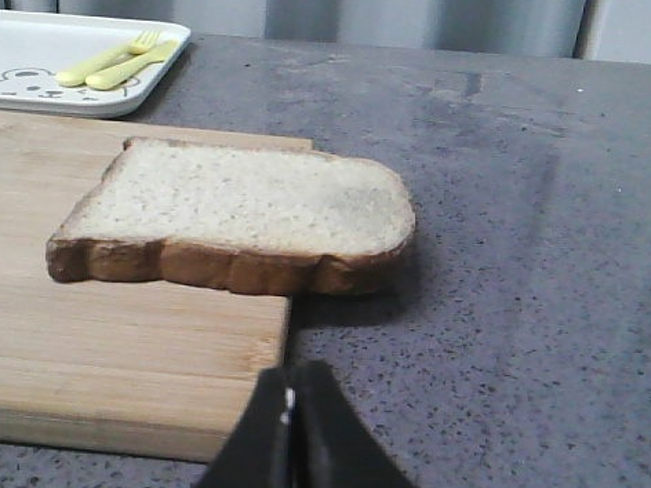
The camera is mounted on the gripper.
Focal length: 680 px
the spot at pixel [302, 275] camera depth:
249 mm
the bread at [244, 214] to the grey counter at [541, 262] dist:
144 mm
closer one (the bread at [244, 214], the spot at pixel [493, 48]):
The bread at [244, 214]
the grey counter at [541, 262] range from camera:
324 mm
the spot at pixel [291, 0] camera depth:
716 mm
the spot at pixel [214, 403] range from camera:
199 mm
